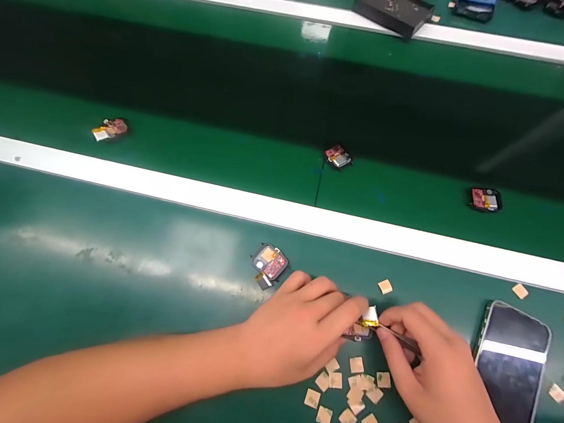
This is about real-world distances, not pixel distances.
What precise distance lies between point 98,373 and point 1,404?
0.07 meters

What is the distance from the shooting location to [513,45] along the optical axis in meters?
0.49

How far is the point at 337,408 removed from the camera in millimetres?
284

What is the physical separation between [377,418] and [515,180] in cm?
82.3

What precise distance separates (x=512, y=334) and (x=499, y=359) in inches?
1.45

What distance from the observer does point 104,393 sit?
24.0 centimetres

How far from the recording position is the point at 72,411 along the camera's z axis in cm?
22.7

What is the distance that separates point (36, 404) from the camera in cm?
22.2

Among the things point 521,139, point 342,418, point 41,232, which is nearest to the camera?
point 342,418

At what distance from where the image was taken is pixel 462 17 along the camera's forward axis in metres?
0.51

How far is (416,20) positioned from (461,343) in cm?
56.4

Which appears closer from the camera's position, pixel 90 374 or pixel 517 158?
pixel 90 374

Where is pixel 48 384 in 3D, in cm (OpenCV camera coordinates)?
(-21.9, 16.2, 23.4)

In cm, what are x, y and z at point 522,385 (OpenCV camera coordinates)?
(27.8, 20.1, 28.3)

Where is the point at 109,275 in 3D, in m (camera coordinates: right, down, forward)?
(-0.234, 0.087, 0.338)

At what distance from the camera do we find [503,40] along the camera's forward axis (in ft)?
1.62

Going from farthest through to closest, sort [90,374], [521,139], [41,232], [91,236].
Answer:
[521,139]
[91,236]
[41,232]
[90,374]

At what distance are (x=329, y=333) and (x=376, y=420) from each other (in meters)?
0.14

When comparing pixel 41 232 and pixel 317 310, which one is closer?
pixel 317 310

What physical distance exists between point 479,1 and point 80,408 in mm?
903

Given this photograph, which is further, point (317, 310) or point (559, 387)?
point (559, 387)

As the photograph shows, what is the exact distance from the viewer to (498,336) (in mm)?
299

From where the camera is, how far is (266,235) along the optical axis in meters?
0.83
